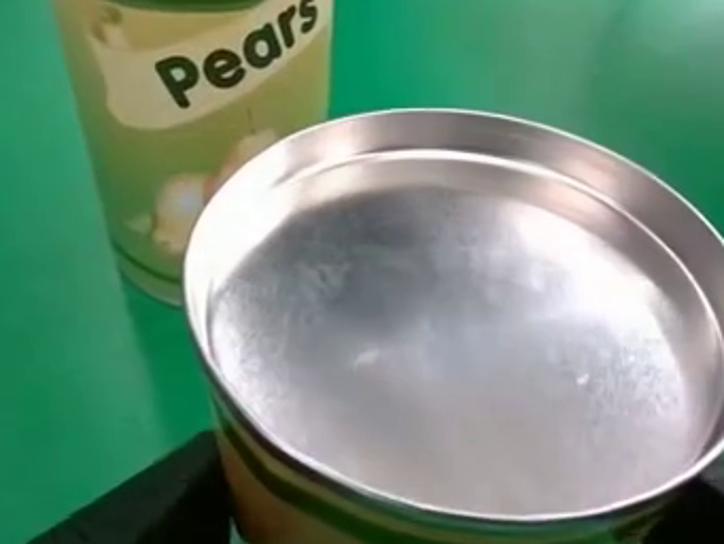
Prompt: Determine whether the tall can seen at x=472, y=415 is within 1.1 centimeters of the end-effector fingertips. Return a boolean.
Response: false

